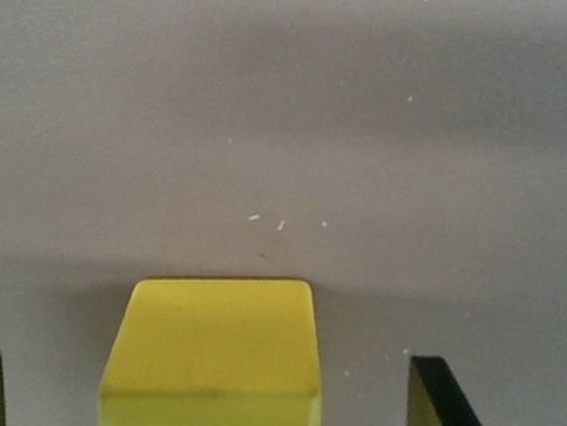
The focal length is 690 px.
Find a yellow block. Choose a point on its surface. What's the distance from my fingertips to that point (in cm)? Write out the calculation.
Where the fingertips would meet: pixel (212, 373), depth: about 16.4 cm
Yellow block: pixel (211, 378), depth: about 15.3 cm
Forward = object depth - fingertip depth = 15.3 - 16.4 = -1.1 cm
Right of the fingertips: about 0.1 cm
Down from the fingertips: about -0.3 cm
Distance = sqrt(forward^2 + right^2 + down^2) = sqrt((-1.1)^2 + 0.1^2 + (-0.3)^2) = 1.1 cm
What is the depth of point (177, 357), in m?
0.16
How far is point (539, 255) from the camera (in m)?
0.19
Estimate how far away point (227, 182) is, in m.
0.19
